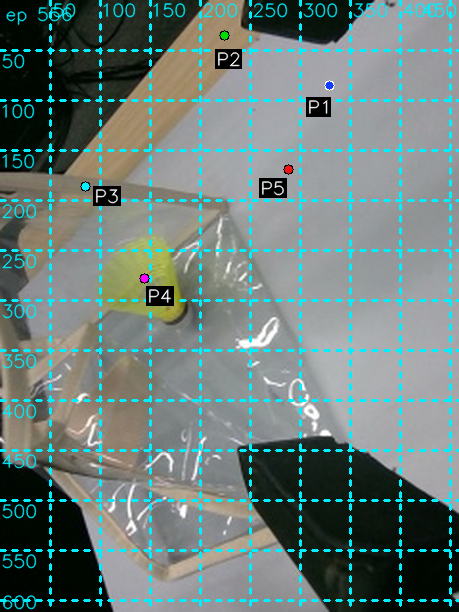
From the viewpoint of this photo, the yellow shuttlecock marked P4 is 324 mm away.
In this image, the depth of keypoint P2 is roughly 373 mm.
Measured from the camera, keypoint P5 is 317 mm away.
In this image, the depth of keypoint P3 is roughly 240 mm.
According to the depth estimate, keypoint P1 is 298 mm from the camera.
